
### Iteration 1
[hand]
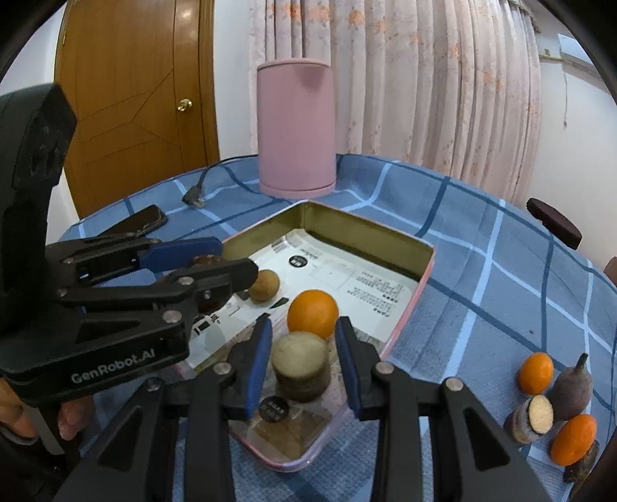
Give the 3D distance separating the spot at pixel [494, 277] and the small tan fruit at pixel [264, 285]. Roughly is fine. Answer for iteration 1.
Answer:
Just about 259mm.

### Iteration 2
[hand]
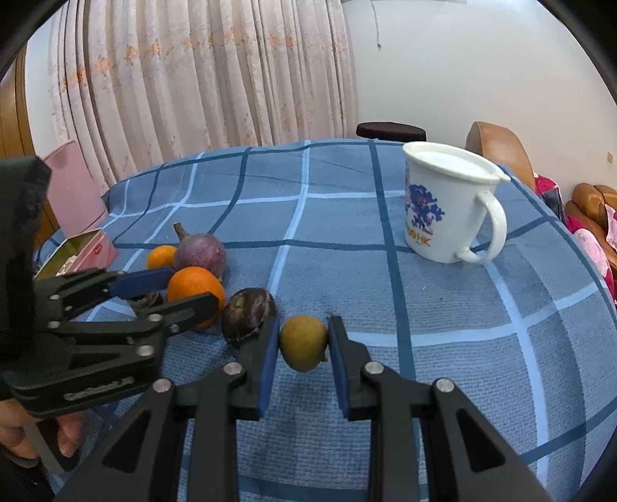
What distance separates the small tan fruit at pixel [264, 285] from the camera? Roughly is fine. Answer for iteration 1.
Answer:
I'd say 185mm.
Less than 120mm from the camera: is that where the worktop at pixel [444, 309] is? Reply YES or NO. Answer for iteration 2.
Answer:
NO

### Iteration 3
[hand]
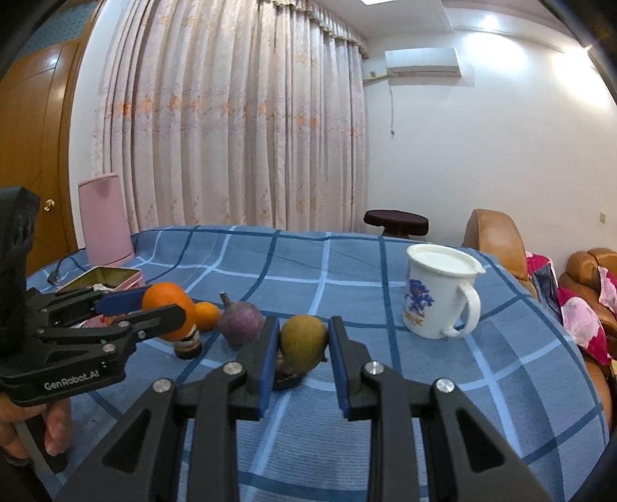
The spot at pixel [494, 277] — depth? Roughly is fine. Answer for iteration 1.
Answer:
It's roughly 210mm from the lens.
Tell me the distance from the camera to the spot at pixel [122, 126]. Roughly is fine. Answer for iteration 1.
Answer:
Roughly 668mm from the viewpoint.
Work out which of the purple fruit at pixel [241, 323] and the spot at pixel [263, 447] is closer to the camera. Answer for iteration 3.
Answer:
the spot at pixel [263, 447]
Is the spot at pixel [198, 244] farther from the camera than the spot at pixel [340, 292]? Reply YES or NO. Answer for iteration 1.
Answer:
NO
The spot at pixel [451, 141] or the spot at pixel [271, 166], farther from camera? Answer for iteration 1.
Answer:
That's the spot at pixel [451, 141].
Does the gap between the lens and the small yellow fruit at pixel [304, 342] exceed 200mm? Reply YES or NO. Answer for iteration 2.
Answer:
NO
